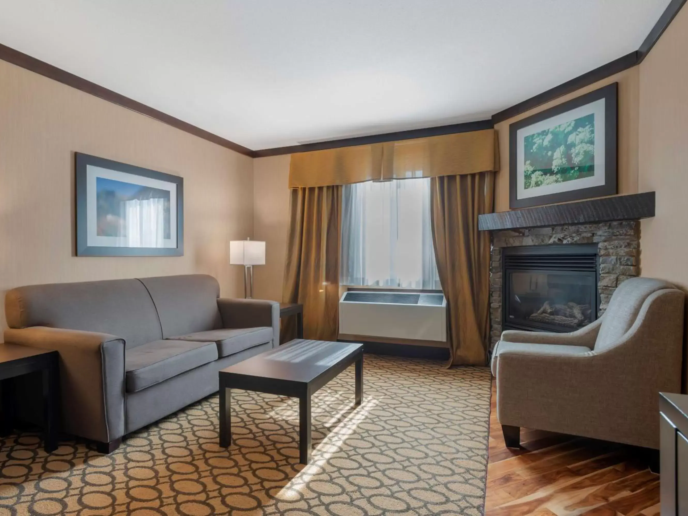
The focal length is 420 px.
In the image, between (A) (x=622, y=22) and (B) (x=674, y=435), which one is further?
(A) (x=622, y=22)

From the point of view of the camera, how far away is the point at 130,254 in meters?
3.49

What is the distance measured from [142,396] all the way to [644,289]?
2.95 meters

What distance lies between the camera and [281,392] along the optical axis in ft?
7.25

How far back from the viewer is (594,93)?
3175 millimetres

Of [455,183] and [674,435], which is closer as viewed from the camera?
[674,435]

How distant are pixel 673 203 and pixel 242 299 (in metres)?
3.29

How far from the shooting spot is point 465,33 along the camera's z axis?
2.59m

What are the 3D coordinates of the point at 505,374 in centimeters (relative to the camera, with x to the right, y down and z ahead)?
(90, 64, 233)

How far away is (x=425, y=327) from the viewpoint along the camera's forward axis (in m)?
4.22

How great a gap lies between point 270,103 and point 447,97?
5.04 feet

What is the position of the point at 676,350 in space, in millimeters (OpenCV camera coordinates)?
(1647, 462, 2108)

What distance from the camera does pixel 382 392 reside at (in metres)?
3.31

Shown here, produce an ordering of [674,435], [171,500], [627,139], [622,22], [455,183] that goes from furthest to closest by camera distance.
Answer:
[455,183]
[627,139]
[622,22]
[171,500]
[674,435]

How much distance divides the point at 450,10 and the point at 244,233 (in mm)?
3435

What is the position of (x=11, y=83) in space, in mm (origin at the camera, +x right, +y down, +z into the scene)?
(-2170, -1135, 2654)

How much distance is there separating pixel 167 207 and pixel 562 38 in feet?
11.2

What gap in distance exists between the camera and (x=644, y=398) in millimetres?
2117

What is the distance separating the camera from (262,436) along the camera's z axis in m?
2.49

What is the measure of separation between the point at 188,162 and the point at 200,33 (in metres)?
1.85

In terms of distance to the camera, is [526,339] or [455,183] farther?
[455,183]

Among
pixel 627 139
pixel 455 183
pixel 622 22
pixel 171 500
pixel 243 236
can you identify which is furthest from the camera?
pixel 243 236

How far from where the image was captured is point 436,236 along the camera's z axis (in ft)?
14.0
